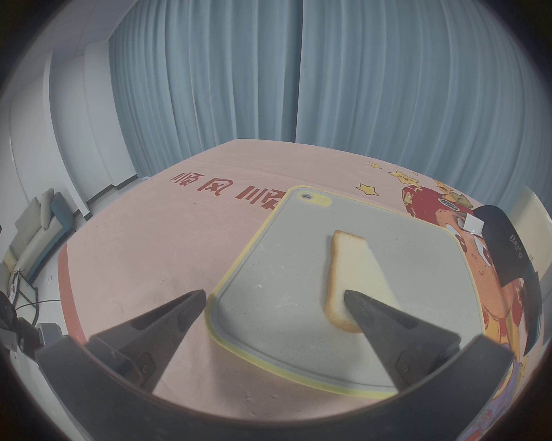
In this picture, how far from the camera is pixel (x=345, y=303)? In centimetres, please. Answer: The depth is 8.3 cm.
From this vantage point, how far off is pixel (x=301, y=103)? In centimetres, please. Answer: Looks like 68.9 cm.
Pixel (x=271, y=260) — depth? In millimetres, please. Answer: That's 120 mm.
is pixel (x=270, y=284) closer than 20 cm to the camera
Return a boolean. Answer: true
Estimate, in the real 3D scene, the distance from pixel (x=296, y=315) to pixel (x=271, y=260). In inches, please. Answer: Looks like 1.9 in.
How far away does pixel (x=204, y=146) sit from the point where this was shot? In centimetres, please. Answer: The camera is 119.1 cm from pixel (x=204, y=146).
